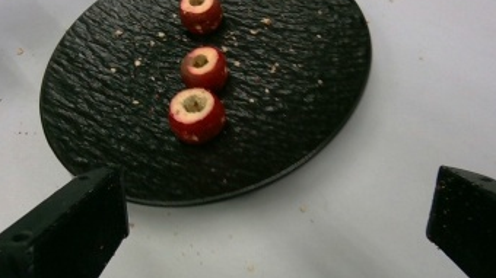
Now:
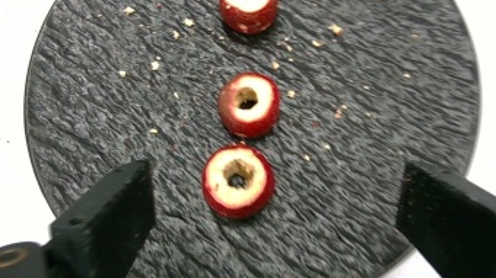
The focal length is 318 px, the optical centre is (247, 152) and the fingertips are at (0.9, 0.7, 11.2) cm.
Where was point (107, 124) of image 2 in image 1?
[101, 102]
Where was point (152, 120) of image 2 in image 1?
[135, 96]
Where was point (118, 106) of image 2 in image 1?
[110, 91]
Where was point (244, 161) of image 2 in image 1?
[198, 96]
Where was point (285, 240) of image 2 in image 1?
[236, 152]
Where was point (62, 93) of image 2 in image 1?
[68, 86]
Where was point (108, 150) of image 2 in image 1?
[101, 118]
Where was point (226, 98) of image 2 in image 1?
[185, 63]
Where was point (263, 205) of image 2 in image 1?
[218, 133]
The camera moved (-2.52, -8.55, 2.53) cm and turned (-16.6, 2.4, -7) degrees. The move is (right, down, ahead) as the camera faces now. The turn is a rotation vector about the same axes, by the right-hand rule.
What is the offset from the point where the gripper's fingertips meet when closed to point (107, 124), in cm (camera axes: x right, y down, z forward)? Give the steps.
In image 1: (101, 102)
Lens distortion: small
Corrected for the turn = (101, 102) rotated by (16.6, -2.4, 7) degrees = (82, -24)
Parallax in y = -24 - 124 = -148 px
Pixels from centre = -24 - 152 = -176 px
Depth = (focal length · move down - pixels from centre · move ahead) / parallax = (318 · (-8.55) - (-176) · 2.53) / (-148) = (-2718.9 - (-445.28)) / (-148) = -2273.62 / (-148) = 15.4 cm
Right of the camera = (x - centre x) · depth / focal length = (107 - 247) · 15.4 / 318 = -6.8 cm
Down from the camera = (y - centre y) · depth / focal length = (124 - 152) · 15.4 / 318 = -1.4 cm
From the fingertips = (right, down, depth) - fingertips = (-6.8, -1.4, 15.4) - (0.9, 0.7, 11.2) = (-7.7, -2.1, 4.2) cm
Would the fingertips close on that exact spot? no
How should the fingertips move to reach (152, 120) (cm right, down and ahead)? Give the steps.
In image 1: (135, 96)
Lens distortion: small
Corrected for the turn = (135, 96) rotated by (16.6, -2.4, 7) degrees = (121, -25)
Parallax in y = -25 - 120 = -145 px
Pixels from centre = -25 - 152 = -177 px
Depth = (focal length · move down - pixels from centre · move ahead) / parallax = (318 · (-8.55) - (-177) · 2.53) / (-145) = (-2718.9 - (-447.81)) / (-145) = -2271.09 / (-145) = 15.7 cm
Right of the camera = (x - centre x) · depth / focal length = (152 - 247) · 15.7 / 318 = -4.7 cm
Down from the camera = (y - centre y) · depth / focal length = (120 - 152) · 15.7 / 318 = -1.6 cm
From the fingertips = (right, down, depth) - fingertips = (-4.7, -1.6, 15.7) - (0.9, 0.7, 11.2) = (-5.6, -2.3, 4.5) cm
Would the fingertips close on that exact spot? no
